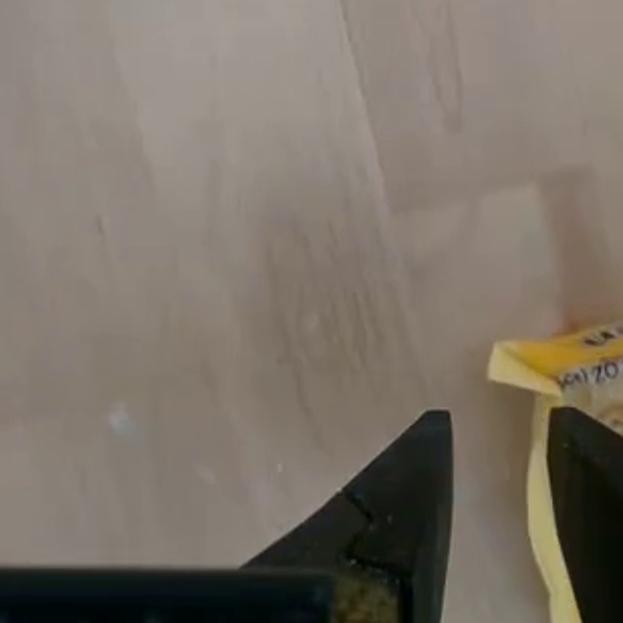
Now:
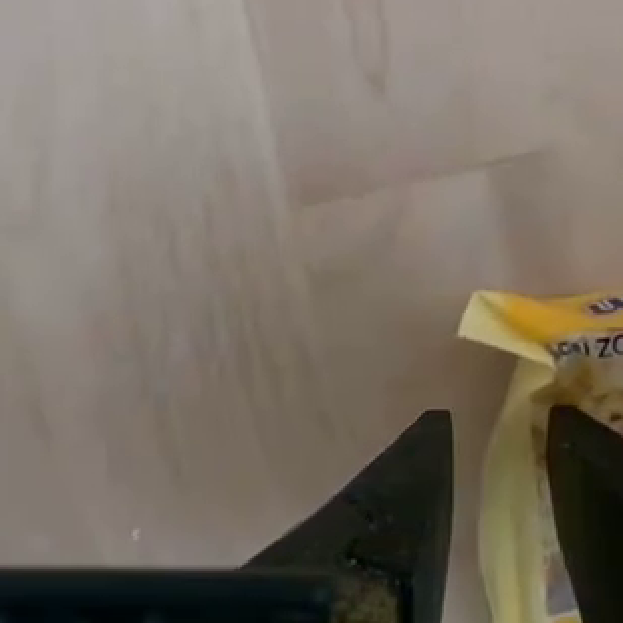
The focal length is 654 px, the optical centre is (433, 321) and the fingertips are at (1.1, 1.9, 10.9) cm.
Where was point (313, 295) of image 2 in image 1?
[411, 285]
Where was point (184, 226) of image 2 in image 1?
[314, 233]
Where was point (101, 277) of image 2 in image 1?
[254, 272]
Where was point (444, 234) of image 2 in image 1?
[506, 238]
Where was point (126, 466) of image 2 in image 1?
[271, 416]
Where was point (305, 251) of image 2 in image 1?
[404, 251]
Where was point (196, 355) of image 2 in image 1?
[324, 331]
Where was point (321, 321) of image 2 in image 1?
[417, 306]
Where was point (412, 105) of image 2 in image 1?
[481, 135]
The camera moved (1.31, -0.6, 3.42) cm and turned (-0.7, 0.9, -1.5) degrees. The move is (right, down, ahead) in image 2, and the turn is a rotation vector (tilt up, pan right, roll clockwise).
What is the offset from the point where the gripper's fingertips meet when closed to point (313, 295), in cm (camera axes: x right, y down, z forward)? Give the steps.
Same point in image 1: (411, 285)
Lens distortion: small
Without the rotation = (411, 285) rotated by (0.7, -0.9, 1.5) degrees = (402, 276)
Parallax in x = 402 - 313 = 89 px
Pixels from centre = 402 - 433 = -31 px
Depth = (focal length * move right - pixels from centre * move ahead) / parallax = (654 * 1.31 - (-31) * 3.42) / 89 = (856.74 - (-106.02)) / 89 = 962.76 / 89 = 10.8 cm
Right of the camera = (x - centre x) * depth / focal length = (313 - 433) * 10.8 / 654 = -2.0 cm
Down from the camera = (y - centre y) * depth / focal length = (295 - 321) * 10.8 / 654 = -0.4 cm
Offset = (right, down, depth) - fingertips = (-2.0, -0.4, 10.8) - (1.1, 1.9, 10.9) = (-3.1, -2.3, -0.1) cm
Between the fingers? no
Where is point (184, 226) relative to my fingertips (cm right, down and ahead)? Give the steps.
Same point in image 1: (314, 233)
Lens distortion: small
Without the rotation = (314, 233) rotated by (0.7, -0.9, 1.5) degrees = (306, 221)
Parallax in x = 306 - 184 = 122 px
Pixels from centre = 306 - 433 = -127 px
Depth = (focal length * move right - pixels from centre * move ahead) / parallax = (654 * 1.31 - (-127) * 3.42) / 122 = (856.74 - (-434.34)) / 122 = 1291.08 / 122 = 10.6 cm
Right of the camera = (x - centre x) * depth / focal length = (184 - 433) * 10.6 / 654 = -4.0 cm
Down from the camera = (y - centre y) * depth / focal length = (226 - 321) * 10.6 / 654 = -1.5 cm
Offset = (right, down, depth) - fingertips = (-4.0, -1.5, 10.6) - (1.1, 1.9, 10.9) = (-5.1, -3.4, -0.3) cm
Between the fingers? no
